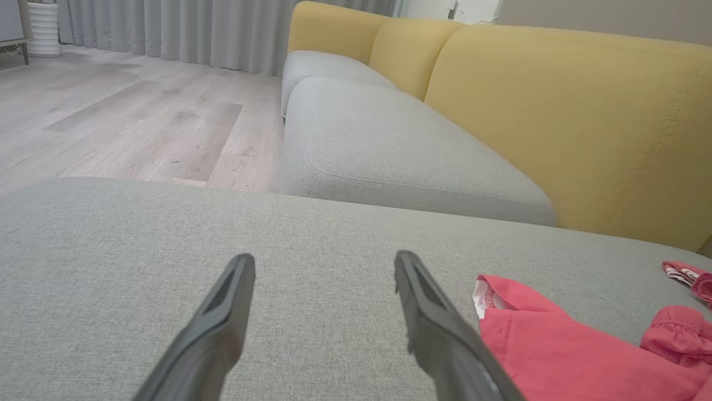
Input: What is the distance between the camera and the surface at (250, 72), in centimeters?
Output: 349.7 centimeters
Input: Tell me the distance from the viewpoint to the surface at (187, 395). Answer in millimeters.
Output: 57 millimeters
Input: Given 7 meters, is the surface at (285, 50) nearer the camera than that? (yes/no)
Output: yes
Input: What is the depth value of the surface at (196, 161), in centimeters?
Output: 137.1 centimeters
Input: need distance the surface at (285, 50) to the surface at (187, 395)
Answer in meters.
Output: 3.799 meters
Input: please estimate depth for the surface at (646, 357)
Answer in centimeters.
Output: 23.0 centimeters
